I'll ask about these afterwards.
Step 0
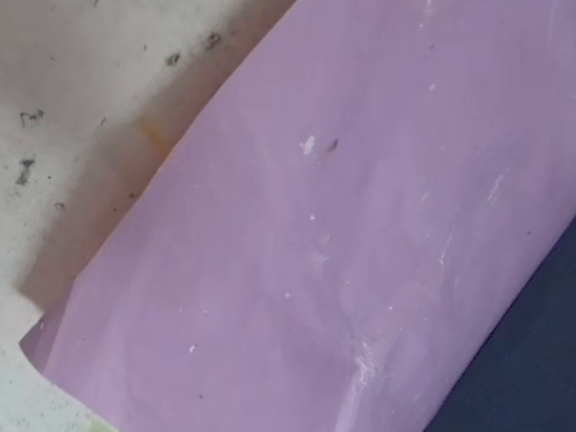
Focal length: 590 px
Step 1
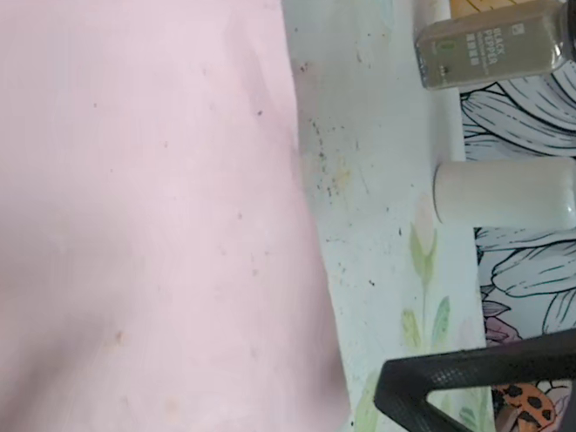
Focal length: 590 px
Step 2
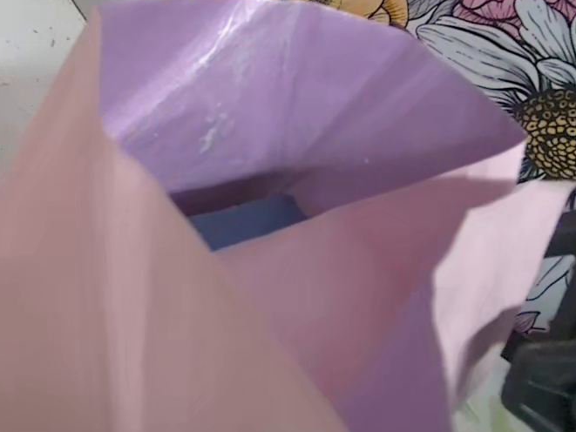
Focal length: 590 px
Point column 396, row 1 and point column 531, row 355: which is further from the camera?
point column 396, row 1
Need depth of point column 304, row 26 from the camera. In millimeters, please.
151 mm
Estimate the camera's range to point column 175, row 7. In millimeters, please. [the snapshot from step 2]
113 mm
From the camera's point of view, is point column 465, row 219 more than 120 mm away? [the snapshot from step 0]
yes
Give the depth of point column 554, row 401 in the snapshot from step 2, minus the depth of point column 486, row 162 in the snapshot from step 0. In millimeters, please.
-82 mm
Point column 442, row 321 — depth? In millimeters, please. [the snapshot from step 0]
275 mm
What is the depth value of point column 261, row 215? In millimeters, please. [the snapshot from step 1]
160 mm
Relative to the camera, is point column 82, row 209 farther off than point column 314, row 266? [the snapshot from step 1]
no
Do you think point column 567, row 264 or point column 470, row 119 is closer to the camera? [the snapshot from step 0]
point column 470, row 119
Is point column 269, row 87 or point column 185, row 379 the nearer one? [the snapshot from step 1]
point column 185, row 379
